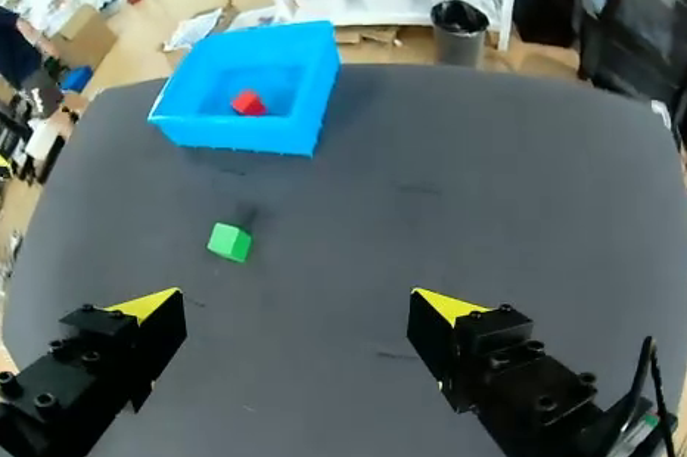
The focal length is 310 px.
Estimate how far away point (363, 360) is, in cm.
23.8
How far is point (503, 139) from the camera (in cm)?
28.9
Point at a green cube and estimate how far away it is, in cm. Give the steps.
Position in the image: (230, 242)
Edges: (212, 234), (250, 249)
Size in the image = √((250 - 212)² + (249 - 234)²) = 41 px
True size ≈ 4.3 cm
Depth = focal length · true size / size in the image = 310 · 4.3 / 41 = 32.5 cm
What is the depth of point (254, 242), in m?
0.323
